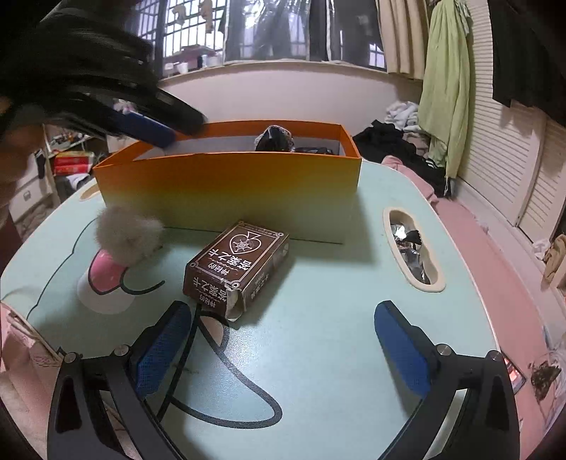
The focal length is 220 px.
Operator: Could you tell me the width of the brown card box near (226, 275)?
Robot: 42 millimetres, roughly.
Operator: Which is nearer to us in this shot, the orange box near (207, 182) or the brown card box near (226, 275)?
Robot: Pretty sure it's the brown card box.
